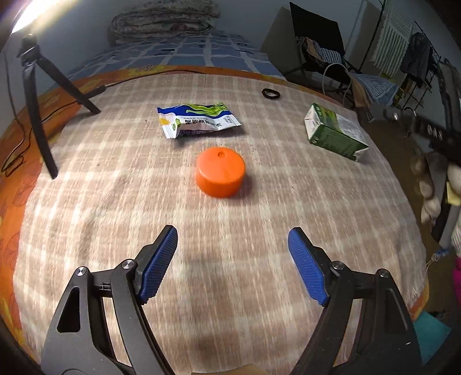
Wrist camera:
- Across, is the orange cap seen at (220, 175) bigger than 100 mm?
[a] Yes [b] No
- [b] No
